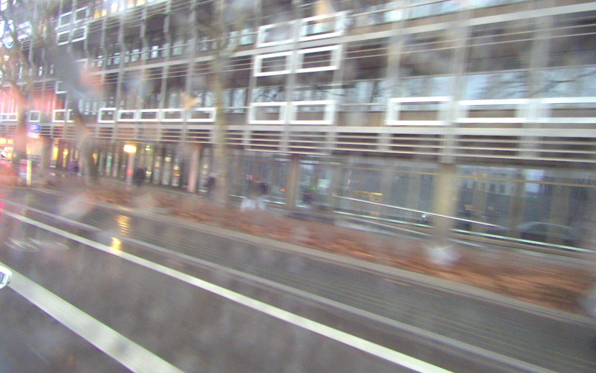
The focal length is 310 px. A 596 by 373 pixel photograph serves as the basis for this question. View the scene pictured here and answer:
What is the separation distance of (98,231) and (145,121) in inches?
618

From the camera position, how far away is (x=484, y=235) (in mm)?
12280

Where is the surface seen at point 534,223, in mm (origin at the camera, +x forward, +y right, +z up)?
(21722, 16668, -1918)

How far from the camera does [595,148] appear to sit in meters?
10.6

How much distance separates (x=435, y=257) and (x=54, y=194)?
1769cm

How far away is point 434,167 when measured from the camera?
13650mm

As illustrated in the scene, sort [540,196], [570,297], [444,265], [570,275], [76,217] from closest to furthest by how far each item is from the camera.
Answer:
[570,297]
[570,275]
[444,265]
[76,217]
[540,196]

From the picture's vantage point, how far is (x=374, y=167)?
16346mm

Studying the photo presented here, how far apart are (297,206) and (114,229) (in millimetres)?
10010

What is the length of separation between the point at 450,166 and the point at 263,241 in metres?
9.01

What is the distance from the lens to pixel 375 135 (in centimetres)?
1429

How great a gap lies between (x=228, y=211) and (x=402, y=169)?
9306 millimetres

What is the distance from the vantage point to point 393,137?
512 inches

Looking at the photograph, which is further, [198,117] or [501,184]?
[198,117]

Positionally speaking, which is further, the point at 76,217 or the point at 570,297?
the point at 76,217

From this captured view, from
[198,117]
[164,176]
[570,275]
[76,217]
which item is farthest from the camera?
[164,176]

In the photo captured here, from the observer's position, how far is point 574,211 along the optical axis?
20.7 m

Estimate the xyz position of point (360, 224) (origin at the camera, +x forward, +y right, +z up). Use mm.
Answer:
(12712, 2547, -1167)

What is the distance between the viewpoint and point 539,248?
11.3 m

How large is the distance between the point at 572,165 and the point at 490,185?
8.31ft

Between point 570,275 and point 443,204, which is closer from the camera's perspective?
point 570,275

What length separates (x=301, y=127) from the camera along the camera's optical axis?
14991 mm

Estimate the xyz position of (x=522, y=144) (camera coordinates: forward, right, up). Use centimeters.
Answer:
(1146, 836, 182)
